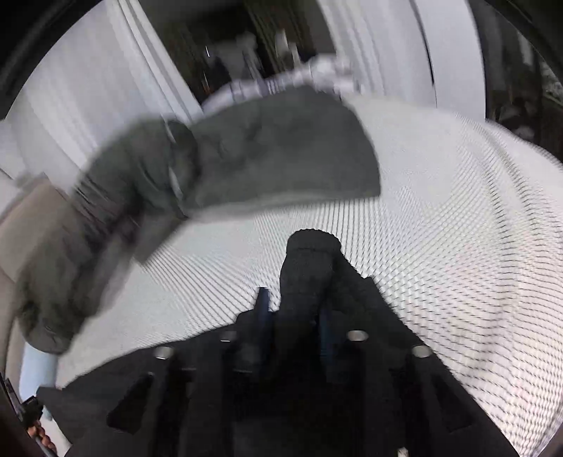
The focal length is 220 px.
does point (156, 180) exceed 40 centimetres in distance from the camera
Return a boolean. true
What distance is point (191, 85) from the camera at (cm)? 217.2 centimetres.
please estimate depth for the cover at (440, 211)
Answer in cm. Maybe 26.1 centimetres.
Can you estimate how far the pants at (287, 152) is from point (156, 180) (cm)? I get 35.1 centimetres.
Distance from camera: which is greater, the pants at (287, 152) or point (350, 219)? The pants at (287, 152) is the farther one.
